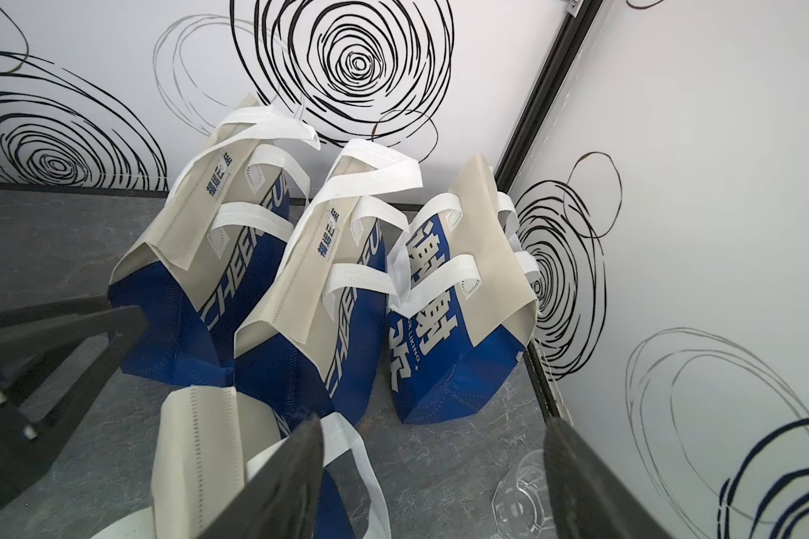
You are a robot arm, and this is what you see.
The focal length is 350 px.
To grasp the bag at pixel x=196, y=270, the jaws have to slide left.
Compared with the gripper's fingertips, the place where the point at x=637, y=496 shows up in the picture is lower.
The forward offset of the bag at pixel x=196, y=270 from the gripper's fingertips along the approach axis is 7 inches.
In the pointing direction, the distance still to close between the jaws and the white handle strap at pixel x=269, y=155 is 11 inches.
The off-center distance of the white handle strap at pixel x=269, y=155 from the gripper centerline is 7 inches to the left.
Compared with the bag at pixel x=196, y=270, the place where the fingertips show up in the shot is lower.
